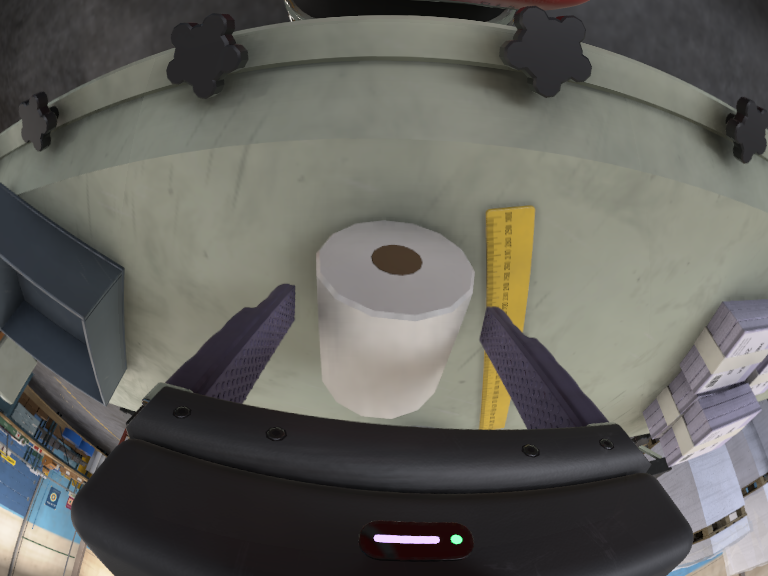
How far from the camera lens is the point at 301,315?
282 millimetres

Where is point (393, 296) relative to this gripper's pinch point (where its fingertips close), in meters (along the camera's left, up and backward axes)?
(-0.001, 0.012, 0.046)

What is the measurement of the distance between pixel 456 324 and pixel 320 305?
74mm

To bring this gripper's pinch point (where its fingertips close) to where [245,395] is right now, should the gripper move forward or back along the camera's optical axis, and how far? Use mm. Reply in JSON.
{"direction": "back", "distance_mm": 83}

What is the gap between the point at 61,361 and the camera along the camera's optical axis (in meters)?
0.310

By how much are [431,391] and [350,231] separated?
120 mm

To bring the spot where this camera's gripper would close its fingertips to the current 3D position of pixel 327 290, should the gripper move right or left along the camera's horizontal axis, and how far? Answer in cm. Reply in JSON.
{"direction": "left", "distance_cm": 3.1}

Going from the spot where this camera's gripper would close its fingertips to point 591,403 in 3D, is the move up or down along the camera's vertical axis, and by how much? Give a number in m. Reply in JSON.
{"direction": "down", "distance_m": 0.027}

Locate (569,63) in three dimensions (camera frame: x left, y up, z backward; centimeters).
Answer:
(-10.8, 13.1, -14.6)

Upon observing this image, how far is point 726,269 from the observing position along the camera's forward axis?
21.6 cm

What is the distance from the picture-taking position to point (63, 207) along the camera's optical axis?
0.701 feet

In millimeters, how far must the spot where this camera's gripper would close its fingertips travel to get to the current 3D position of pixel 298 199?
95

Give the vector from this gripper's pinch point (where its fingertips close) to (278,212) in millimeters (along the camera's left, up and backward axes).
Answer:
(75, 67, -11)

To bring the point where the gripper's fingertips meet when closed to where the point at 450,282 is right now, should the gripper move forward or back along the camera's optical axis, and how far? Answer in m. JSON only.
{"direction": "back", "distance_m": 0.033}

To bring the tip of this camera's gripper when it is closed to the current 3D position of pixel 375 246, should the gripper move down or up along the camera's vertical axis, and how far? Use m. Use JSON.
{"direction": "up", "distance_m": 0.040}

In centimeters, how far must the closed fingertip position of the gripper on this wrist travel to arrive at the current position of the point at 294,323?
11.6

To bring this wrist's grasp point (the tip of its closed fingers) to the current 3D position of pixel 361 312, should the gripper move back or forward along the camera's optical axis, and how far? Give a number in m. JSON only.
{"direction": "back", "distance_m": 0.053}

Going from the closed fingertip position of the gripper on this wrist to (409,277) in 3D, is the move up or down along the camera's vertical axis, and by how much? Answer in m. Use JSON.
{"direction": "up", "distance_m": 0.021}

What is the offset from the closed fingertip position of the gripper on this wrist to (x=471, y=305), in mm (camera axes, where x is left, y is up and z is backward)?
(-66, 2, -56)

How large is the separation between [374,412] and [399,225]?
0.122 meters
